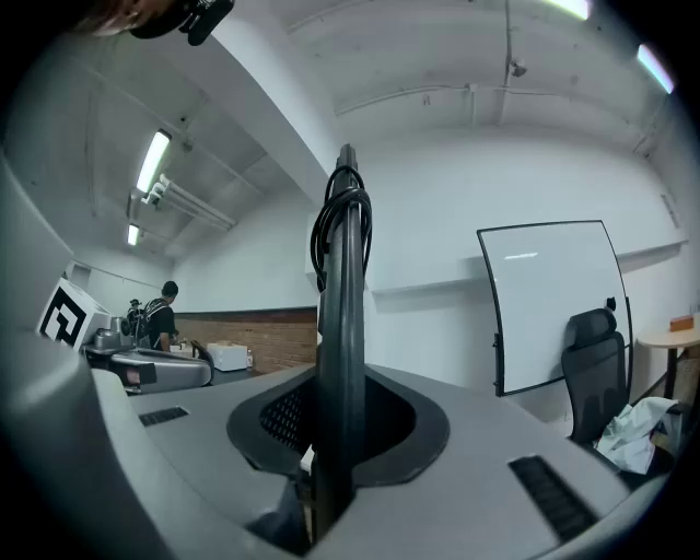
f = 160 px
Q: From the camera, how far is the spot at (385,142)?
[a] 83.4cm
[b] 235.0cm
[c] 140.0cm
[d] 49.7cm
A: [c] 140.0cm
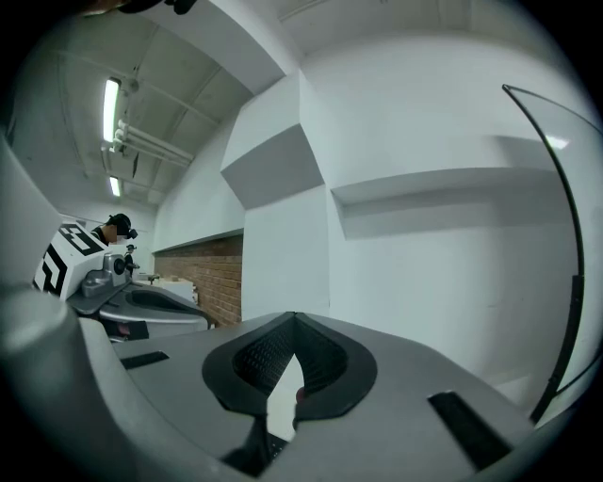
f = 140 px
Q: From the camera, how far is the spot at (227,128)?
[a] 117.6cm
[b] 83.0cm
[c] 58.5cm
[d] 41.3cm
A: [a] 117.6cm
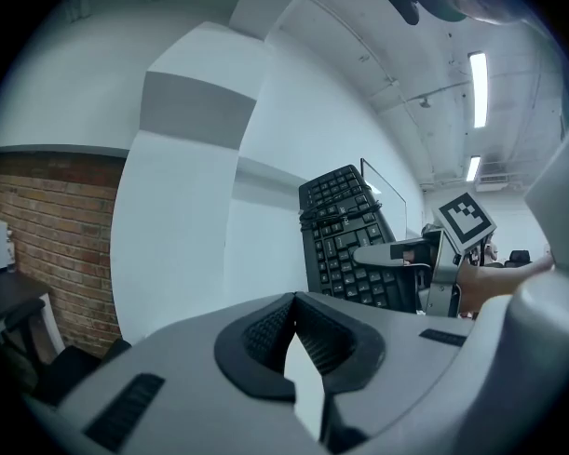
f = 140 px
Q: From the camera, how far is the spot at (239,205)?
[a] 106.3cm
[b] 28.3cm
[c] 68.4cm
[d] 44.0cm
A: [c] 68.4cm
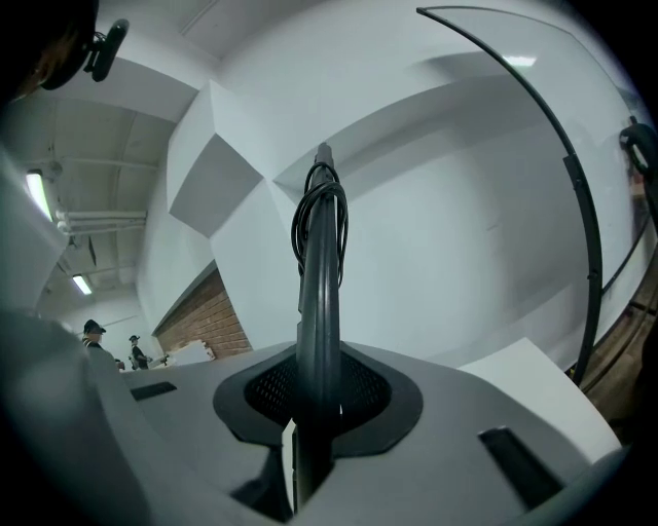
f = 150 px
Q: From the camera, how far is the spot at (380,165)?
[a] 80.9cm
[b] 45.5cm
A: [b] 45.5cm
